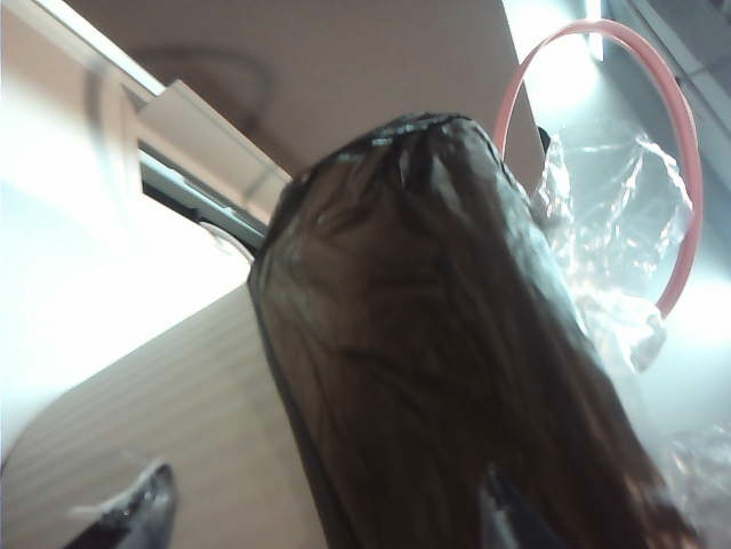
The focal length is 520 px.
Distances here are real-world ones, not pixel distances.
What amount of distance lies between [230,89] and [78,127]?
0.572 ft

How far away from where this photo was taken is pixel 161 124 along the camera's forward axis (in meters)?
0.504

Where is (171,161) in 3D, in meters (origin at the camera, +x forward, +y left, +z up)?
(0.512, 0.200, 0.112)

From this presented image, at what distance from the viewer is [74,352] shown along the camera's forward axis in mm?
312

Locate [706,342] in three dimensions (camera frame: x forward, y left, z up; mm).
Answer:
(4263, -2709, -545)

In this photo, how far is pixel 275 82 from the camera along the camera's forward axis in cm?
54.2

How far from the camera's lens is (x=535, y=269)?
14.2 cm

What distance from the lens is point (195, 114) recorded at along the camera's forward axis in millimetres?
513

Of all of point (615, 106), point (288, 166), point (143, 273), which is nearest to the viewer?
point (143, 273)

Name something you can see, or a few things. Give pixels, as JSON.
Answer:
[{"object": "black garbage bag", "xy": [434, 344]}]

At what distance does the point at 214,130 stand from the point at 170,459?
426 mm

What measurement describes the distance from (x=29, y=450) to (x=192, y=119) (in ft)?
1.197

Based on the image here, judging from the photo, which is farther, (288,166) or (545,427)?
(288,166)

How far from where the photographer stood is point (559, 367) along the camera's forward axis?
0.425 feet

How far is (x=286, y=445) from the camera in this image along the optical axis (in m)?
0.163

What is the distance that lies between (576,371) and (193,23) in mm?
470

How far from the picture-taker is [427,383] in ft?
0.457

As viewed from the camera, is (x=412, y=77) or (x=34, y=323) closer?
(x=34, y=323)
